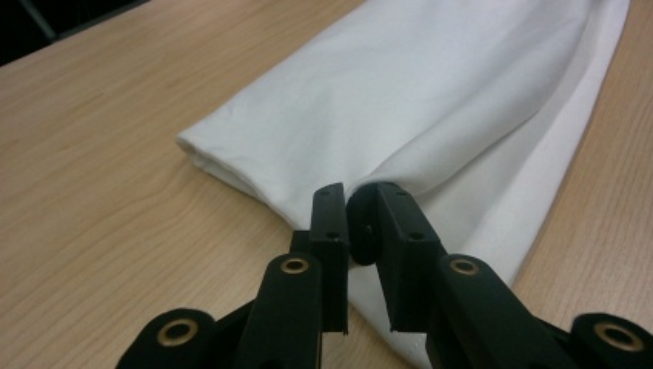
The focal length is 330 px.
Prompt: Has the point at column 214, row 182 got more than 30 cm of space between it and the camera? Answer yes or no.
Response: no

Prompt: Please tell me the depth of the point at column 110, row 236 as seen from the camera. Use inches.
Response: about 7.0 in

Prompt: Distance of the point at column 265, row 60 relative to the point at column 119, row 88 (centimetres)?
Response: about 13.5 cm

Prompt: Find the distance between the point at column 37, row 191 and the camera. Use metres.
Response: about 0.213 m

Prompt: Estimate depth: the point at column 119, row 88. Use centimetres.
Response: about 29.6 cm

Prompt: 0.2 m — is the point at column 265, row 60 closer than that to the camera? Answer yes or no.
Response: no

